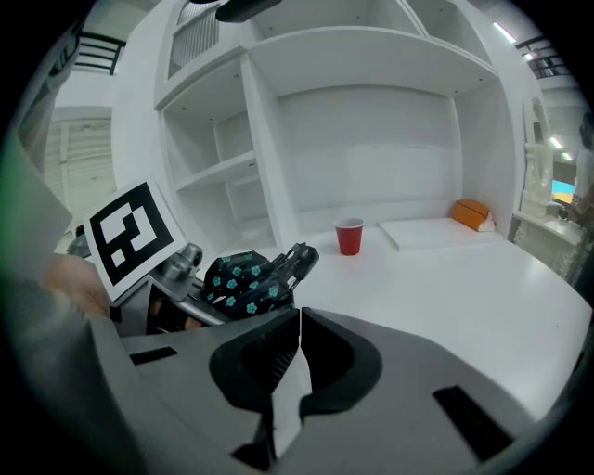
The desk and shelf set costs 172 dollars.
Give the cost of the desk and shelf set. The desk and shelf set costs 172 dollars.
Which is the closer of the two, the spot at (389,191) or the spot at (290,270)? The spot at (290,270).
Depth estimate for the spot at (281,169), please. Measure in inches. 14.0 in.
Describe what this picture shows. A fisheye view from a gripper shows a white desk with shelves, a red cup, an orange object at the back right, and a second gripper-like device with a black-and-white marker beside dark fabric with blue flowers.
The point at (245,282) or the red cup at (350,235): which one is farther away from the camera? The red cup.
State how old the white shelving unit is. Can't tell from the photo
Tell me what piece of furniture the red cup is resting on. The white desk
